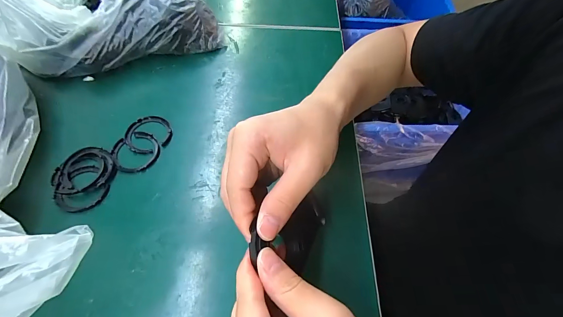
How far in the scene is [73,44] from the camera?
1.039 feet

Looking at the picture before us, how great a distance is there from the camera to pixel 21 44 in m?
0.295

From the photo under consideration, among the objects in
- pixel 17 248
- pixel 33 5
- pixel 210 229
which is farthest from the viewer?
pixel 33 5

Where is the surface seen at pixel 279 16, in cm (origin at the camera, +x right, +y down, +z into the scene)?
(-0.3, -22.7, 43.5)

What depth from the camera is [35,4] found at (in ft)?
1.007

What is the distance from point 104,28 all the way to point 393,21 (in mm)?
910

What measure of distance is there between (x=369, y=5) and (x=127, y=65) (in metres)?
1.070

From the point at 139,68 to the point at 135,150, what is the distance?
13.3 centimetres

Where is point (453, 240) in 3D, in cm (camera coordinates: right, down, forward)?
(20.0, 9.5, 31.5)

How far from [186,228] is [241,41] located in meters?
0.285

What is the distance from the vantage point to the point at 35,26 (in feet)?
1.005

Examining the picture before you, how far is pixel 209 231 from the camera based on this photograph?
0.881 feet

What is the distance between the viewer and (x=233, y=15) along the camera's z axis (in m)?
0.444

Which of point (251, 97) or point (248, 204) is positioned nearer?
point (248, 204)

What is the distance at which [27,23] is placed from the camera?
30.4 centimetres

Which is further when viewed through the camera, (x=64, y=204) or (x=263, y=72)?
(x=263, y=72)

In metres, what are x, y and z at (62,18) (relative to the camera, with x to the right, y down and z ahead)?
(-0.252, -0.161, 0.317)

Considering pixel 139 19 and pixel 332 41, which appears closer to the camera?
pixel 139 19

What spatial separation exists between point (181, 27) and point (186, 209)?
240 millimetres

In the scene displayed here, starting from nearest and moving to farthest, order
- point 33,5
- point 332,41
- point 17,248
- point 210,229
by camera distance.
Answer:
point 17,248 → point 210,229 → point 33,5 → point 332,41

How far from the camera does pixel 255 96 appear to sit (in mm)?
360

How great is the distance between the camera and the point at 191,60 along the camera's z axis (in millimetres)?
390

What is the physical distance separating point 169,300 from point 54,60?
298 mm
